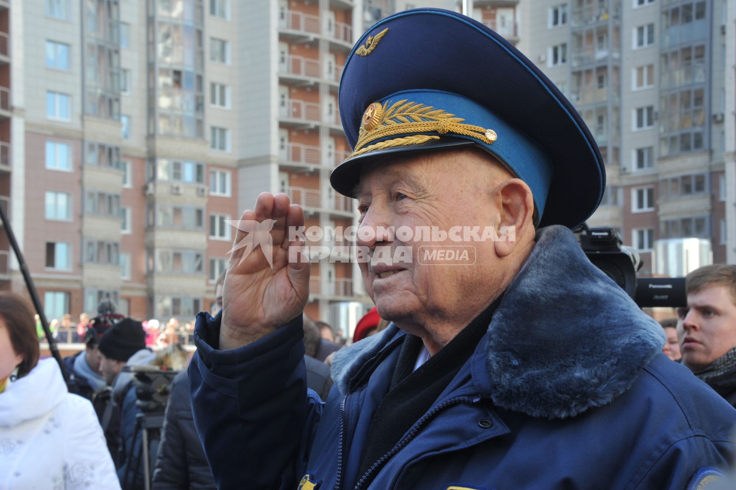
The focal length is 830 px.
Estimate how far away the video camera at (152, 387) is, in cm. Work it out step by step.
Edges: (127, 371), (178, 372)
Actual size ≈ 31.2 cm
Size in pixels = √((178 − 127)² + (372 − 371)²) = 51 px
Distance = focal length × actual size / size in pixels = 830 × 31.2 / 51 = 507.8 cm
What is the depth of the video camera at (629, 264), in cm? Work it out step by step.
Edges: (574, 230), (685, 305)
Actual size ≈ 42.3 cm
Size in pixels = √((685 − 574)² + (305 − 230)²) = 134 px
Distance = focal length × actual size / size in pixels = 830 × 42.3 / 134 = 262.0 cm
